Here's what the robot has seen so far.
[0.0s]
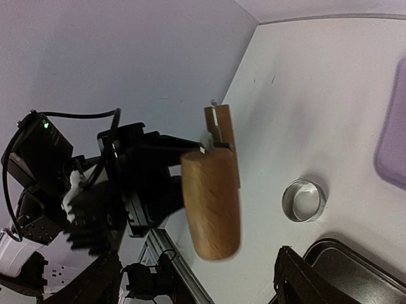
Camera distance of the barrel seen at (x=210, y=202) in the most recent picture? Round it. Around 11 centimetres.
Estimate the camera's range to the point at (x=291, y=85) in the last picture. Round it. Around 43 centimetres.
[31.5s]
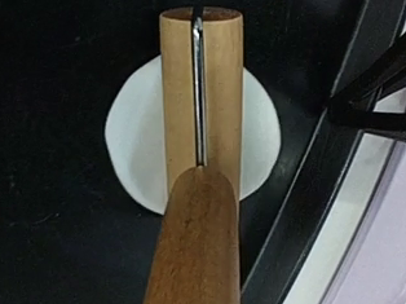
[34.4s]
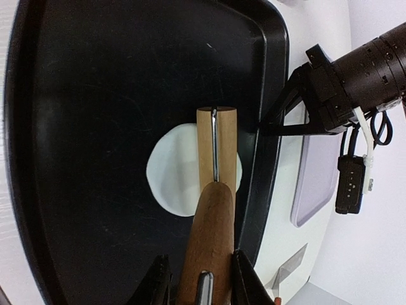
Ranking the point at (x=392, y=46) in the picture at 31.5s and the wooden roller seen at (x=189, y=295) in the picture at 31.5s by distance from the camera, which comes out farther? The point at (x=392, y=46) in the picture at 31.5s.
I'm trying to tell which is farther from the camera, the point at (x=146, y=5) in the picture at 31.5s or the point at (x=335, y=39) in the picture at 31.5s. The point at (x=335, y=39) in the picture at 31.5s.
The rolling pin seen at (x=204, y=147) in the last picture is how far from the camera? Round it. Around 15 centimetres.
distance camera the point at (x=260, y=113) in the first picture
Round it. Around 49 centimetres.
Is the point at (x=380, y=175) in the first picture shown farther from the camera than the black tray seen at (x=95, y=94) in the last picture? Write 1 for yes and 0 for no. 1
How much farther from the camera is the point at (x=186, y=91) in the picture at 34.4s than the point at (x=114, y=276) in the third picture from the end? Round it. 8 centimetres.
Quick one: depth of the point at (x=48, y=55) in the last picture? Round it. Around 10 centimetres.
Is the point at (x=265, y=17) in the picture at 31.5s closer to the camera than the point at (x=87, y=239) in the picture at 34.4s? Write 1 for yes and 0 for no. 0
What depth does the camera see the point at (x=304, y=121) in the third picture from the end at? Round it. Around 39 centimetres.
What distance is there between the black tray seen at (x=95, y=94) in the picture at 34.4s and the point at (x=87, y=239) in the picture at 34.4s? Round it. Around 10 centimetres.
